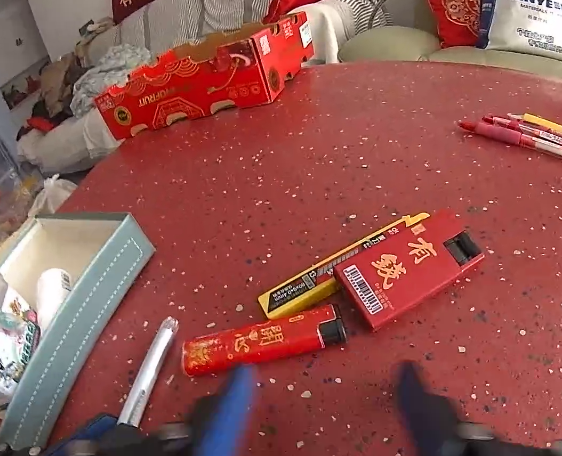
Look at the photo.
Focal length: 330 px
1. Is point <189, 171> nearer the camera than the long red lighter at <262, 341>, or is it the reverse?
long red lighter at <262, 341>
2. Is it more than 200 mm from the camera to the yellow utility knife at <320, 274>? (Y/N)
N
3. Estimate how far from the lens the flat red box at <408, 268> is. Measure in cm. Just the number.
13.7
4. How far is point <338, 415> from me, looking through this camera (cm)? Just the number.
11.0
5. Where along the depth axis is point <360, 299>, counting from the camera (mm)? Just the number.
133
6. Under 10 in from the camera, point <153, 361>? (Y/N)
Y
